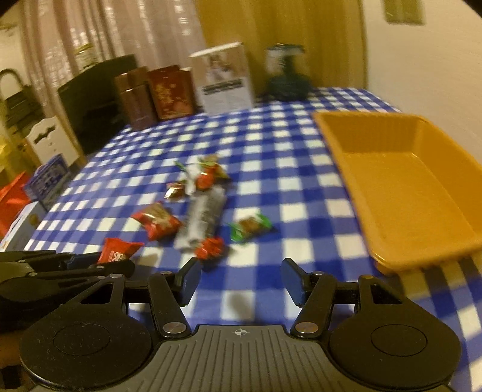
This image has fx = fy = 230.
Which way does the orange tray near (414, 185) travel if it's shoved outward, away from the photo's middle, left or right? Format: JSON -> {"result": "right"}
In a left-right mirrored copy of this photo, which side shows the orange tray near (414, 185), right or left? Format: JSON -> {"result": "left"}
